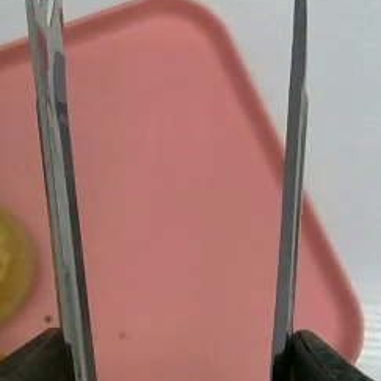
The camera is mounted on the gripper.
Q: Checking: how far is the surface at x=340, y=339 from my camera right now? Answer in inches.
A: ~12.1 inches
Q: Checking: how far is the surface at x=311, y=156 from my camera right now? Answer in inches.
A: ~13.1 inches
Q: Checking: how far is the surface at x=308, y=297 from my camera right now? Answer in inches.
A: ~12.2 inches
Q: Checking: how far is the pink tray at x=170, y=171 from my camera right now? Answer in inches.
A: ~12.5 inches
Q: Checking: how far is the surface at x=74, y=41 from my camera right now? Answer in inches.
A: ~12.9 inches
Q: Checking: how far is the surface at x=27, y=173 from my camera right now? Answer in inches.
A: ~12.1 inches
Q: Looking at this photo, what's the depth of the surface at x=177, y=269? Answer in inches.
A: ~12.0 inches
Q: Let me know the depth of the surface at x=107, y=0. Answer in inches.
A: ~13.3 inches
